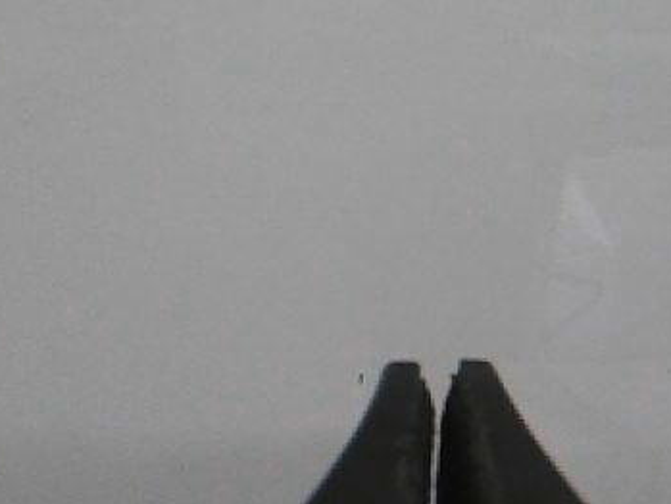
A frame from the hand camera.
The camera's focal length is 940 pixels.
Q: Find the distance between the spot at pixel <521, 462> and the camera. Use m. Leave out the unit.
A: 0.090
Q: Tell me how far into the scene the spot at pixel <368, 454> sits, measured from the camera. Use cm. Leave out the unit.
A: 9.1
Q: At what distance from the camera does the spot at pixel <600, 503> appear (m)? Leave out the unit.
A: 0.235
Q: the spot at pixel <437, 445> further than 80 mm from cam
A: yes
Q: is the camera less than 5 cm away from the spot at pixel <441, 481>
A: no
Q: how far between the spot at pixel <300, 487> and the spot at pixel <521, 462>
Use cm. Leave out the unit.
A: 15.8
